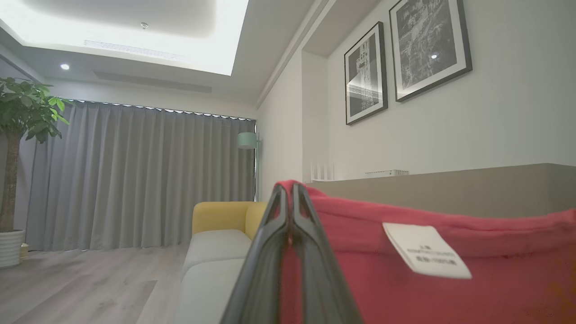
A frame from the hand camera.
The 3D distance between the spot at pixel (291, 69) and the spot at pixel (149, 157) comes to 8.2 feet.
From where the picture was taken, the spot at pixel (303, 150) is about 6.6 feet away.
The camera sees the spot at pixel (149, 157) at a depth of 10.8 feet.
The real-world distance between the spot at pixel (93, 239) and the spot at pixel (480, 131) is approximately 13.7 feet.
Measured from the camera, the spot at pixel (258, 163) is 12.1 feet away.
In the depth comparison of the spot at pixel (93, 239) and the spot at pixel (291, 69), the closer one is the spot at pixel (291, 69).
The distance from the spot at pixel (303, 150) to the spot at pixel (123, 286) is 6.4 feet.
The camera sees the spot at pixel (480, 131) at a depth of 3.0 feet.
